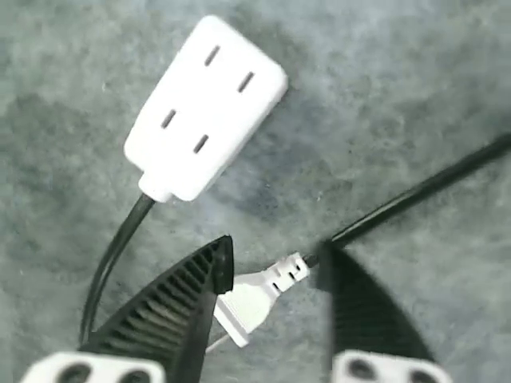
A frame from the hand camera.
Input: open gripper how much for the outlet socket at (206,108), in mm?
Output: 30 millimetres
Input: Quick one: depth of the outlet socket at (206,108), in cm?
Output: 10.4 centimetres
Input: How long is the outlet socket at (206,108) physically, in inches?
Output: 2.3 inches
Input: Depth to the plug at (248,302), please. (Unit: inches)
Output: 5.2 inches
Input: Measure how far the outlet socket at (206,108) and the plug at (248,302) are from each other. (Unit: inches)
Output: 2.8 inches
